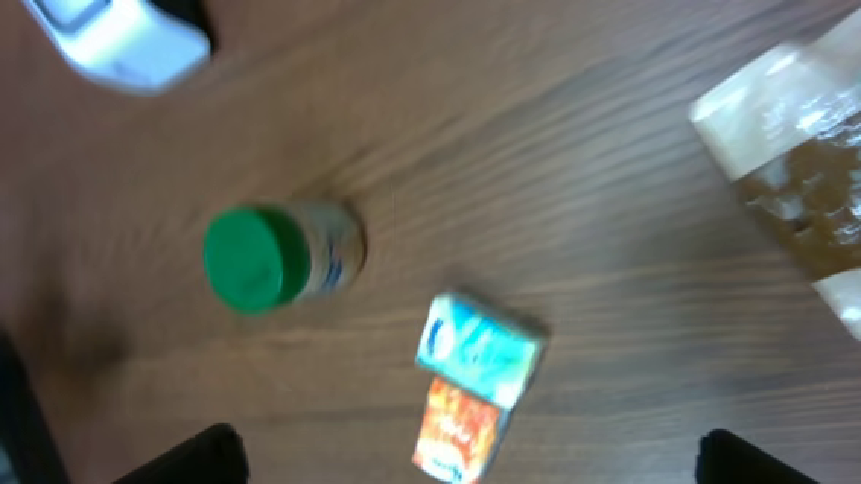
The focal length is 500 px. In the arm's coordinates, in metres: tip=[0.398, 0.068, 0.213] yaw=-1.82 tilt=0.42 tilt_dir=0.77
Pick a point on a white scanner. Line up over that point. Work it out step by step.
White scanner: at (133, 43)
Spot straight below the gripper: (616, 259)
Error right in the picture ≈ -0.329 m
Error up in the picture ≈ 0.138 m
Picture right, in the arm's axes = (cos(yaw), sin(yaw)) = (cos(-1.82), sin(-1.82)) = (-0.247, -0.969)
Picture up, in the arm's axes = (-sin(yaw), cos(yaw)) = (0.969, -0.247)
Move = error right · picture right + error up · picture up = -0.329 · (-0.247, -0.969) + 0.138 · (0.969, -0.247) = (0.215, 0.285) m
Target = tip + move = (0.398, 0.068) + (0.215, 0.285) = (0.613, 0.353) m
Distance to move = √(0.215² + 0.285²) = 0.357 m
Already lined up (within 0.02 m)? 0.357 ≥ 0.02, so no
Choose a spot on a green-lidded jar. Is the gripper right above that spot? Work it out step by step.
Green-lidded jar: at (282, 250)
Spot straight below the gripper: (616, 259)
Error right in the picture ≈ -0.179 m
Error up in the picture ≈ 0.006 m
Picture right, in the arm's axes = (cos(yaw), sin(yaw)) = (cos(-1.82), sin(-1.82)) = (-0.247, -0.969)
Picture up, in the arm's axes = (-sin(yaw), cos(yaw)) = (0.969, -0.247)
Move = error right · picture right + error up · picture up = -0.179 · (-0.247, -0.969) + 0.006 · (0.969, -0.247) = (0.050, 0.172) m
Target = tip + move = (0.398, 0.068) + (0.050, 0.172) = (0.448, 0.240) m
Distance to move = √(0.050² + 0.172²) = 0.179 m
Lined up (within 0.02 m)? 0.179 ≥ 0.02, so no
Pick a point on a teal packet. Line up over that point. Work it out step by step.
Teal packet: at (481, 350)
Spot straight below the gripper: (616, 259)
Error right in the picture ≈ -0.075 m
Error up in the picture ≈ -0.058 m
Picture right, in the arm's axes = (cos(yaw), sin(yaw)) = (cos(-1.82), sin(-1.82)) = (-0.247, -0.969)
Picture up, in the arm's axes = (-sin(yaw), cos(yaw)) = (0.969, -0.247)
Move = error right · picture right + error up · picture up = -0.075 · (-0.247, -0.969) + (-0.058) · (0.969, -0.247) = (-0.038, 0.087) m
Target = tip + move = (0.398, 0.068) + (-0.038, 0.087) = (0.360, 0.155) m
Distance to move = √((-0.038)² + 0.087²) = 0.095 m
Already lined up (within 0.02 m)? 0.095 ≥ 0.02, so no
